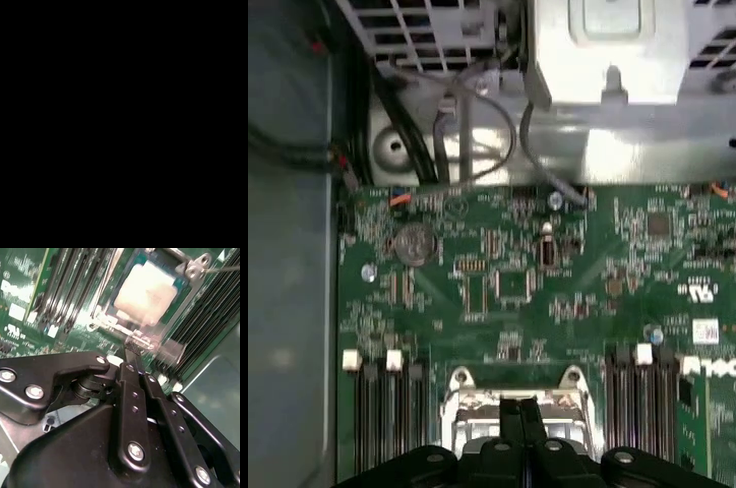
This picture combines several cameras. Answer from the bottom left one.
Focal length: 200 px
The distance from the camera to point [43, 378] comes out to 77 mm.
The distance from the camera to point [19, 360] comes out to 79 mm.
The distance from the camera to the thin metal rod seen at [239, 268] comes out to 162 mm.
